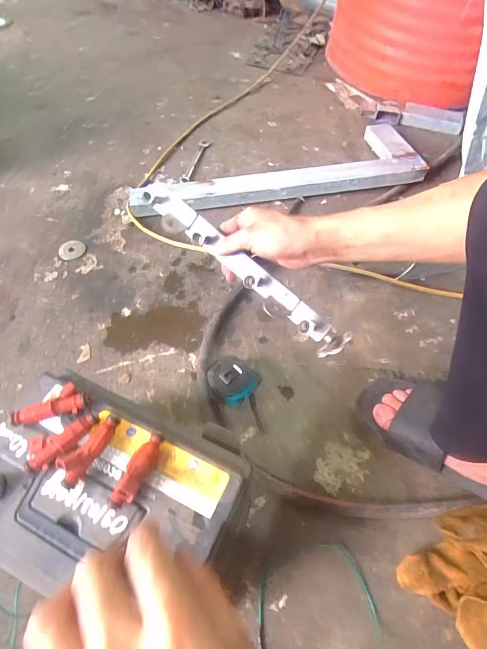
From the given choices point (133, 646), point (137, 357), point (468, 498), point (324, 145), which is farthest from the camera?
point (324, 145)

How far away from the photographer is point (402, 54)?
41.04 inches

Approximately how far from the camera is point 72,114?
1.037 meters

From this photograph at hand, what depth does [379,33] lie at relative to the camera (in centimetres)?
105.2

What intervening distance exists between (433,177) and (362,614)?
85.8 centimetres

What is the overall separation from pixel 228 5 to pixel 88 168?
117.5 cm

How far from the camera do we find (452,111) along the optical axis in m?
1.016

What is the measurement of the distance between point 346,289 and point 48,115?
0.949 m

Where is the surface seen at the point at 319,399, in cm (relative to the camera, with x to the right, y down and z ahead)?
(11.9, 11.7, 57.3)

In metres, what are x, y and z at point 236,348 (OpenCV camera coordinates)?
(-0.011, 0.042, 0.627)

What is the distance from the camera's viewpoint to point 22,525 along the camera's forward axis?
0.313m

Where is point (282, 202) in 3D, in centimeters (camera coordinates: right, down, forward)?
(8.5, -26.6, 81.7)

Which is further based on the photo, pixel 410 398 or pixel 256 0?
pixel 256 0

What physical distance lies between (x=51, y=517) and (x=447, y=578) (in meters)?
0.449

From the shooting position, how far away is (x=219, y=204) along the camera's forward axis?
2.609ft

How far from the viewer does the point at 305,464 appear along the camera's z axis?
1.725ft

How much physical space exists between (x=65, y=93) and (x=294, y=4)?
101.4 cm

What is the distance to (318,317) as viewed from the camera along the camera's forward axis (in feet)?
1.536

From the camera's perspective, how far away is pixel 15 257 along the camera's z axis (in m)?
0.728

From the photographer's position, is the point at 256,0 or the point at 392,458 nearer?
the point at 392,458

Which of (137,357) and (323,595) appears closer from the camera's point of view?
(323,595)

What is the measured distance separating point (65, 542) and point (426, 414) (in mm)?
460

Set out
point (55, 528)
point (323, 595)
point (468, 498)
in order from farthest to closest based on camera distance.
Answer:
1. point (468, 498)
2. point (323, 595)
3. point (55, 528)
